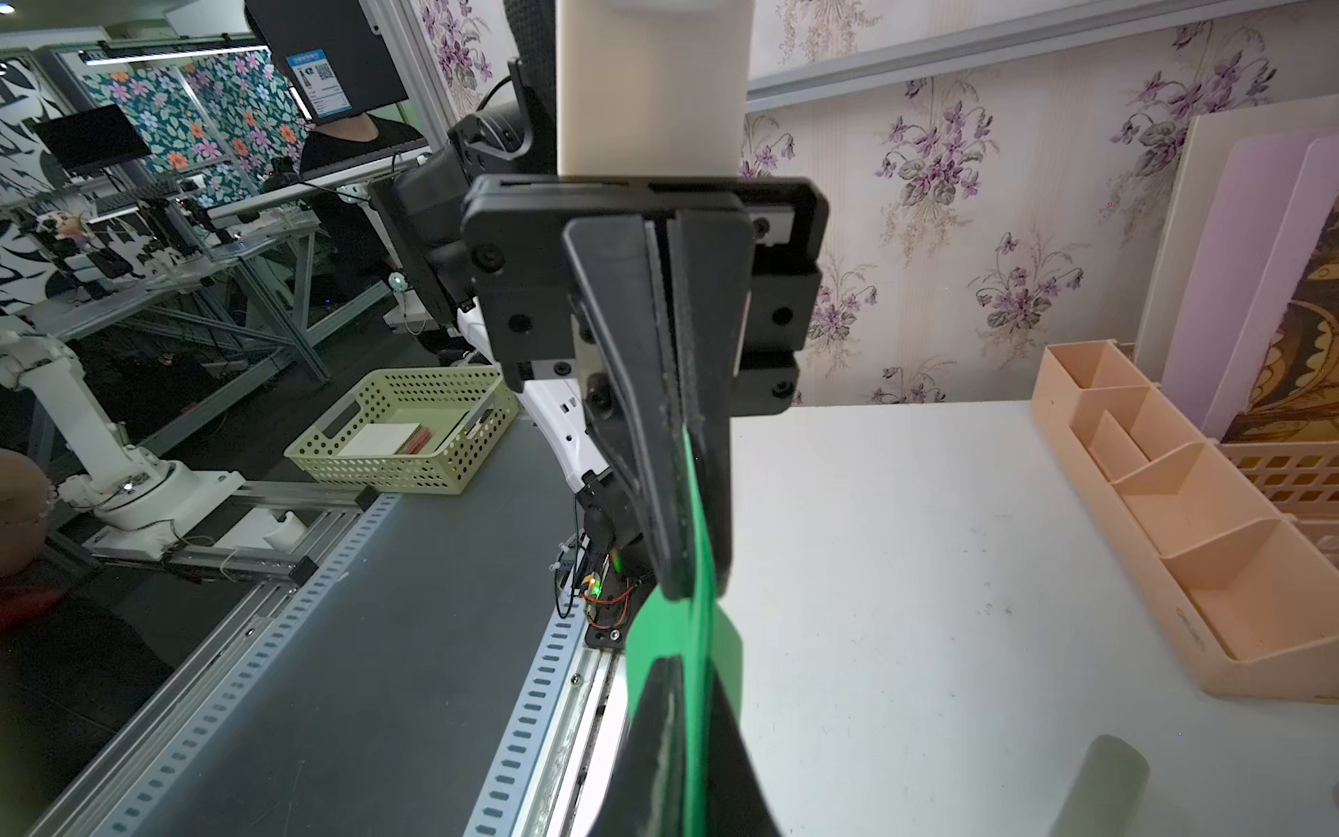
Q1. For my lab report, what is the width of the pale perforated basket at column 434, row 463? Tell me briefly.
A1. Measured across, the pale perforated basket at column 434, row 463 comes to 31.8cm.

